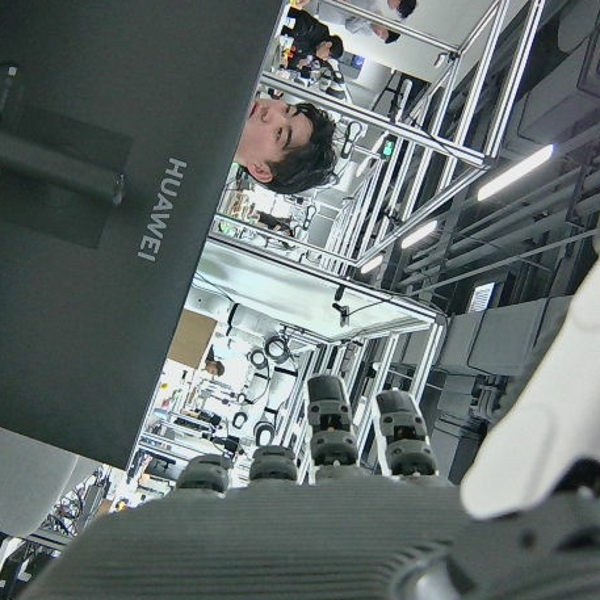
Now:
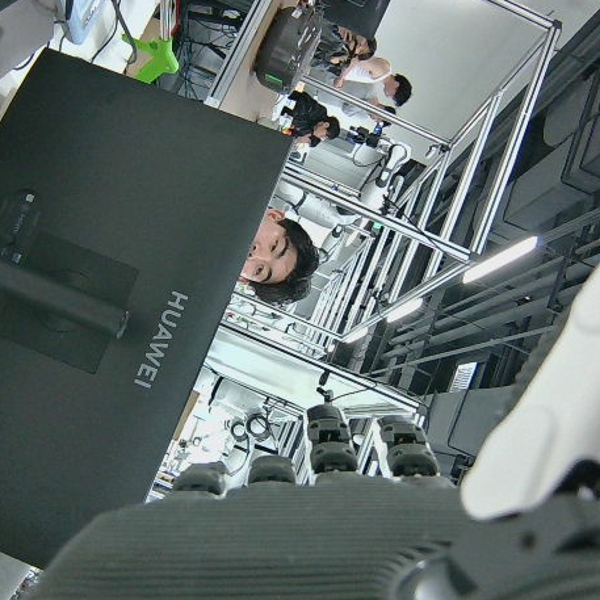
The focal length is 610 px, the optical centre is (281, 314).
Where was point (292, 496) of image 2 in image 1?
on the gripper
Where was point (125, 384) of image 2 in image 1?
[128, 257]
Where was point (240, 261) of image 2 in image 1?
[241, 123]
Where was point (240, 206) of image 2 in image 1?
[235, 63]
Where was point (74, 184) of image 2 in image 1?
[57, 52]
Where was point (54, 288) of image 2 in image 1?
[44, 152]
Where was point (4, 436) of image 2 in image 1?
[10, 319]
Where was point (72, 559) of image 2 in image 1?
on the gripper
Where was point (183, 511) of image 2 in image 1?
on the gripper
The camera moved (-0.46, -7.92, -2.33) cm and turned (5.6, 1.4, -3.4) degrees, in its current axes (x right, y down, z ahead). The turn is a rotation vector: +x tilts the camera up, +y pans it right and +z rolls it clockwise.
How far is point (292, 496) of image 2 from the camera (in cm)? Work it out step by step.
In image 1: it moves with the camera, so can't triangulate
Depth by eye ≈ 11.1 cm
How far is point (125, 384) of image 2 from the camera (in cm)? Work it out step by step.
In image 1: (128, 257)
Lens distortion: small
With the camera's turn undone = (128, 257) rotated by (-5.6, -1.4, 3.4) degrees = (115, 307)
Disparity in y = 307 - 384 = -77 px
Pixels from centre = 307 - 314 = -7 px
Depth = (focal length · move down - pixels from centre · move ahead) / disparity = (610 · (-7.92) - (-7) · (-2.33)) / (-77) = (-4831.2 - 16.31) / (-77) = -4847.51 / (-77) = 63.0 cm
